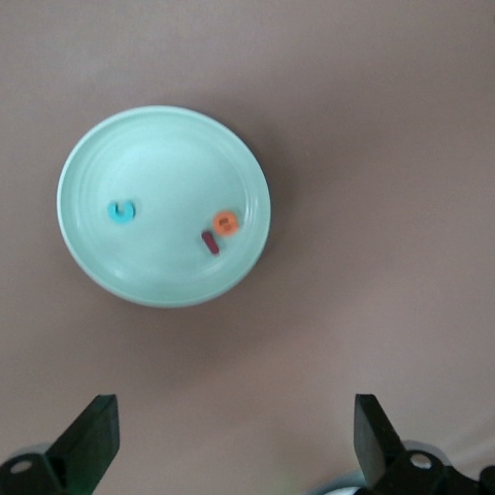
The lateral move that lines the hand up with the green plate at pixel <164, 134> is 0.080 m left.
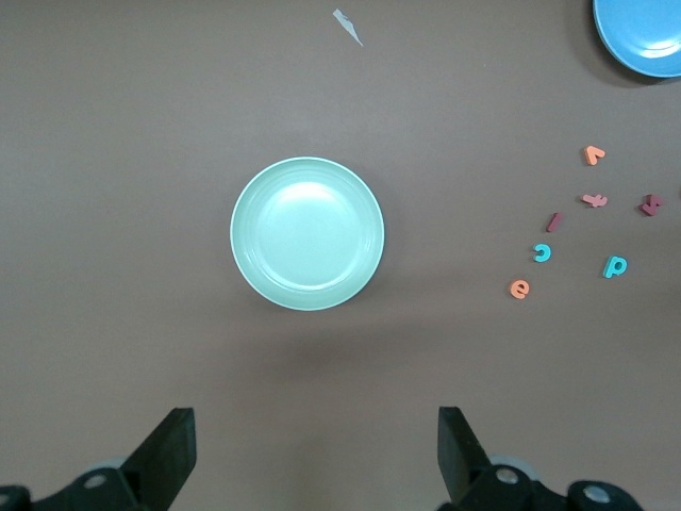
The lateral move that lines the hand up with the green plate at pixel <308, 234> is 0.038 m left.
